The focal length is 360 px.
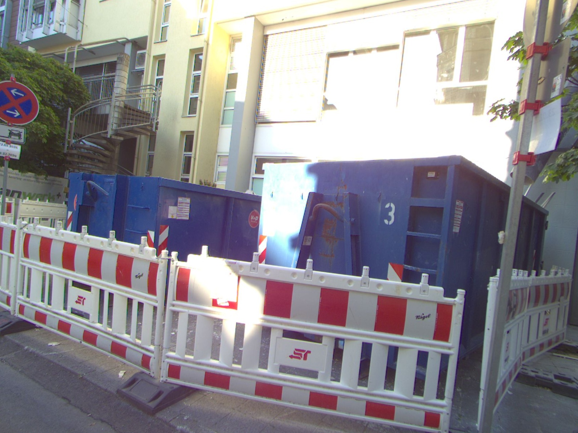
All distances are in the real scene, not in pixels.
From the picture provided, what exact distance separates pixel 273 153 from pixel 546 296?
8.83 m

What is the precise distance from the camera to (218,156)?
43.0 ft

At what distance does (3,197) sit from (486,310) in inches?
468

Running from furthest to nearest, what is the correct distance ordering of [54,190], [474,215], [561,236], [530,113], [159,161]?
[159,161] > [54,190] > [561,236] > [474,215] > [530,113]

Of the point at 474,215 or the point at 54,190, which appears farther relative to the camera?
the point at 54,190

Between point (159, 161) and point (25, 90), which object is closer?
point (25, 90)

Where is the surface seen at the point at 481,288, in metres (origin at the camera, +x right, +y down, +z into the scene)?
(2.14, 0.77, 4.01)

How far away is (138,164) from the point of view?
13.7 metres

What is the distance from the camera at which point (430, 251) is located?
332 cm

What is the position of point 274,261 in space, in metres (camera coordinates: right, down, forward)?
(-0.18, 0.54, 4.40)

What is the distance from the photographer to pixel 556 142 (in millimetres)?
1657

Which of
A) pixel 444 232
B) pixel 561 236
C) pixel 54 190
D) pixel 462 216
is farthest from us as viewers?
pixel 54 190

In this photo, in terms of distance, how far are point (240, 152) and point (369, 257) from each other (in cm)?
886

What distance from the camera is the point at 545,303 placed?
15.0ft

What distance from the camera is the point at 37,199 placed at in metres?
10.9

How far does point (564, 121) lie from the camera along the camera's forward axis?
1.59m

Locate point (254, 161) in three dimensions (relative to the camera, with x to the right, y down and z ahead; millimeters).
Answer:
(-1190, -1839, 12386)

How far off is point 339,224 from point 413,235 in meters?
0.80

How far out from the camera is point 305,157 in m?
11.4

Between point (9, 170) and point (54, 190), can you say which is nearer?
point (9, 170)

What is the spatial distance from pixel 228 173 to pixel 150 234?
7.48 meters

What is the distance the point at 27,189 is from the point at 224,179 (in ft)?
19.7

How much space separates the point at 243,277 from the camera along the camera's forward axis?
5982 millimetres
